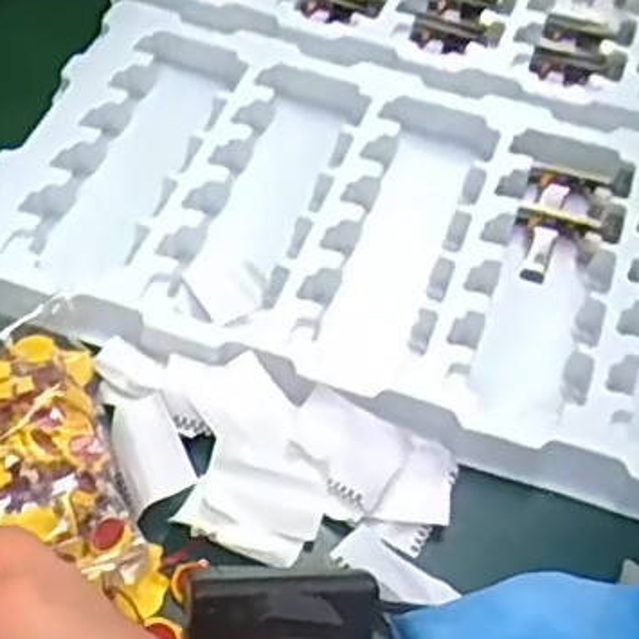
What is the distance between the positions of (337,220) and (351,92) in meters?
0.116

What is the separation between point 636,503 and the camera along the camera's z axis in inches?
18.50

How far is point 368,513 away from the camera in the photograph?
17.68 inches

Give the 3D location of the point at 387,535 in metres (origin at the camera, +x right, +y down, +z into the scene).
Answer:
(0.030, 0.096, 0.448)

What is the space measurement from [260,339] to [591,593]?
203 millimetres

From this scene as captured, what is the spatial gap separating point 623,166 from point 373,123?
145mm

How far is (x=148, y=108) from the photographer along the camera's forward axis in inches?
24.33

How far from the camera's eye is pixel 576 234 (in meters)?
0.581

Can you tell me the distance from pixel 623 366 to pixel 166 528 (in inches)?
9.33

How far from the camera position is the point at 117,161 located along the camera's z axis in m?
0.586

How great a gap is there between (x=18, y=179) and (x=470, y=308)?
9.80 inches

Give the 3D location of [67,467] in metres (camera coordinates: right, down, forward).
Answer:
(-0.110, 0.064, 0.429)

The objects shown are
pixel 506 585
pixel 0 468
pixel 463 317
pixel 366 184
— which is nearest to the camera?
pixel 506 585

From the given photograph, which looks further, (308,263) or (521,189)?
(521,189)

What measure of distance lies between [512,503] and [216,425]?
0.141m

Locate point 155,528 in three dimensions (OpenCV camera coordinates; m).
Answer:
(-0.072, 0.092, 0.436)

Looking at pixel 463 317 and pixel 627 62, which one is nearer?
pixel 463 317

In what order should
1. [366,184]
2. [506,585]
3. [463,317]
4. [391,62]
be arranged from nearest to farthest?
[506,585]
[463,317]
[366,184]
[391,62]

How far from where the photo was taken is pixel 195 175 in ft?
1.856

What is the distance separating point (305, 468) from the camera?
0.459 m

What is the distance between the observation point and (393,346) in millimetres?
533

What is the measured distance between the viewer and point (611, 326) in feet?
1.726

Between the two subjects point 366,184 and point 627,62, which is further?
point 627,62
